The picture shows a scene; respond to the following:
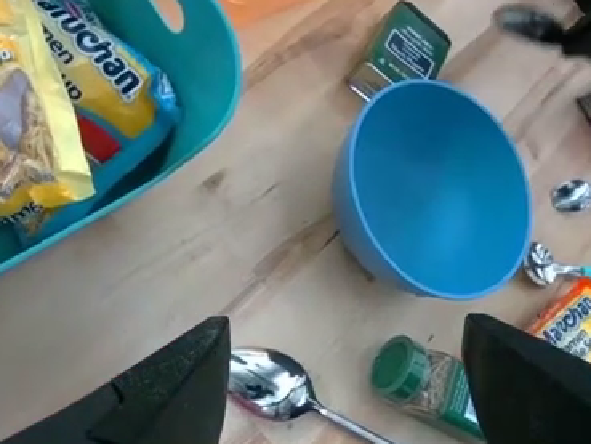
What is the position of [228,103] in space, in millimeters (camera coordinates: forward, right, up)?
(236, -30, 53)

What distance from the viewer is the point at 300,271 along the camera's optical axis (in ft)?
1.18

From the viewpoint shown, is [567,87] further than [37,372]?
Yes

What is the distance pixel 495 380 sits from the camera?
0.09 meters

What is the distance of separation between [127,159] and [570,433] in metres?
0.27

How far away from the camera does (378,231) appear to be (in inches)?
15.14

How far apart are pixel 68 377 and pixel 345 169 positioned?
0.20 m

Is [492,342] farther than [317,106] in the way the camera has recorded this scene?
No

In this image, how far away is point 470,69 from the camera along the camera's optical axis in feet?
1.58

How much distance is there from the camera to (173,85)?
29.1 cm

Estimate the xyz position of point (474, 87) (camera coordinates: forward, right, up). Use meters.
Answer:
(0.480, 0.165, 0.123)

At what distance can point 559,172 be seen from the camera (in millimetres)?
500

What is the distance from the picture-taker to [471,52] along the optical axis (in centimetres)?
48.9

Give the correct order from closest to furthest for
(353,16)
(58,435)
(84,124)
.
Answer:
1. (58,435)
2. (84,124)
3. (353,16)

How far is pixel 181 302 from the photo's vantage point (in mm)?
321

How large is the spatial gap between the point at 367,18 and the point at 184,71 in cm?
22.5

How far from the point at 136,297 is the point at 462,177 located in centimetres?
25.5

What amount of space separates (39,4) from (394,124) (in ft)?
0.76

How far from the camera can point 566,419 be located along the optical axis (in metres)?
0.07

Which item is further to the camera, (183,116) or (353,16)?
(353,16)

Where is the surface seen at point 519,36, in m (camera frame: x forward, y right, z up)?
(0.522, 0.224, 0.185)

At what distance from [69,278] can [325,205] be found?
0.18m

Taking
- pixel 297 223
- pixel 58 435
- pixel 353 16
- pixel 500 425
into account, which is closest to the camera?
pixel 58 435
